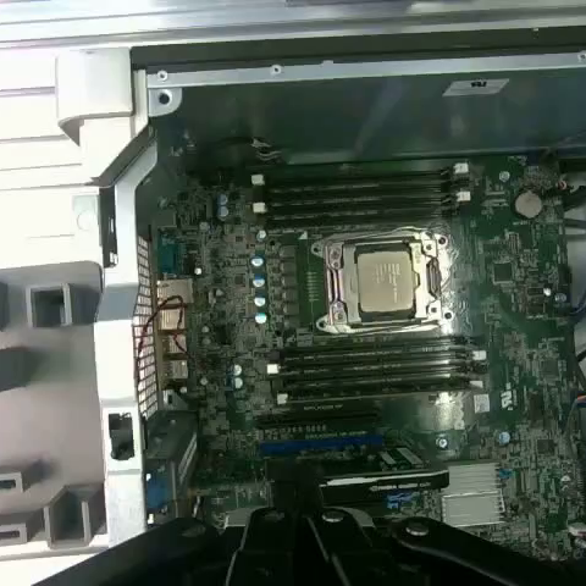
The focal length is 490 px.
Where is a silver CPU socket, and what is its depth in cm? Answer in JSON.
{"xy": [385, 277], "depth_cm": 35.3}
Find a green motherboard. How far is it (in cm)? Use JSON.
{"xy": [369, 330], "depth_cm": 35.6}
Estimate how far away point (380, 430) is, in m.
0.36
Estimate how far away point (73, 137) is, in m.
0.23
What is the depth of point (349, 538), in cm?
10.9
